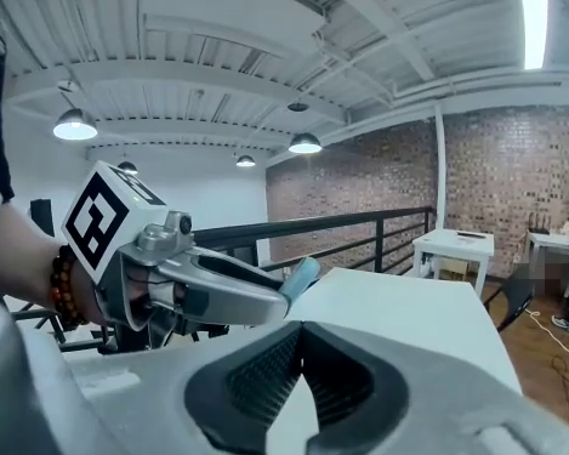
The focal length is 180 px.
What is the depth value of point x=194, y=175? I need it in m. about 4.568 m
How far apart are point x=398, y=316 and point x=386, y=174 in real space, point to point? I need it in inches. about 115.9 in
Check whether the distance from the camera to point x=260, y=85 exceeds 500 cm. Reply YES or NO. NO
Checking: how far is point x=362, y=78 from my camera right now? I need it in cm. about 194.2 cm
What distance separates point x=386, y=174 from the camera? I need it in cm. about 275.8 cm
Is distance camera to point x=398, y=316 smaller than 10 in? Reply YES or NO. NO
